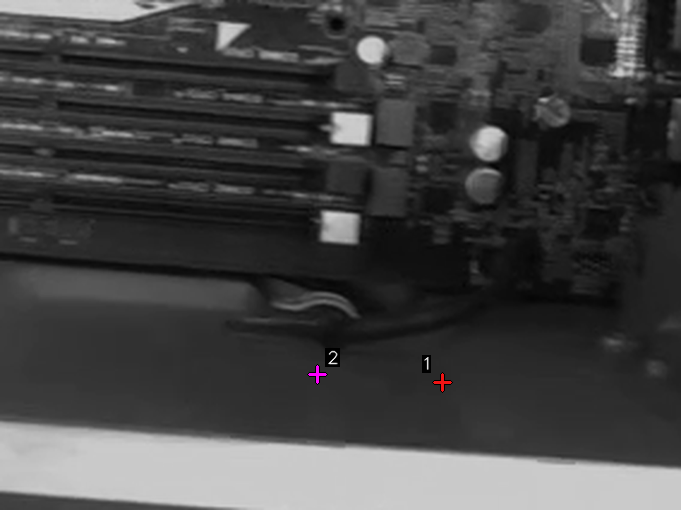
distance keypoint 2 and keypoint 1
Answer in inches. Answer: about 0.7 inches
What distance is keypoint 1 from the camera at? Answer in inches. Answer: about 5.8 inches
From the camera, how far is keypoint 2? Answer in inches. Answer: about 5.8 inches
